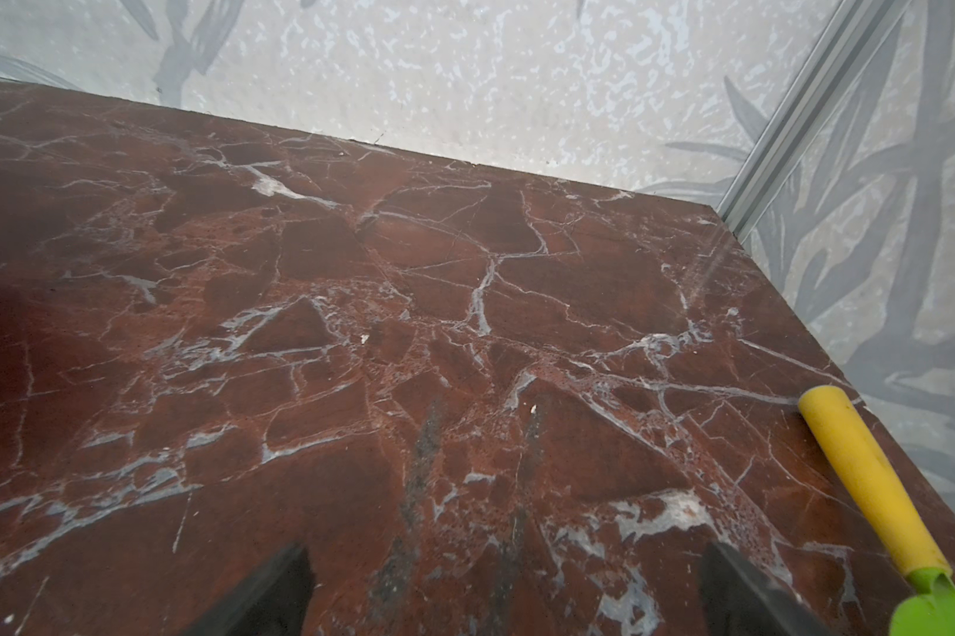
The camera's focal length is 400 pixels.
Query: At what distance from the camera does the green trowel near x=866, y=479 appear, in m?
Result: roughly 0.202 metres
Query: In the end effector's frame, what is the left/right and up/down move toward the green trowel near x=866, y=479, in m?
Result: 0.189 metres right / 0.066 metres down
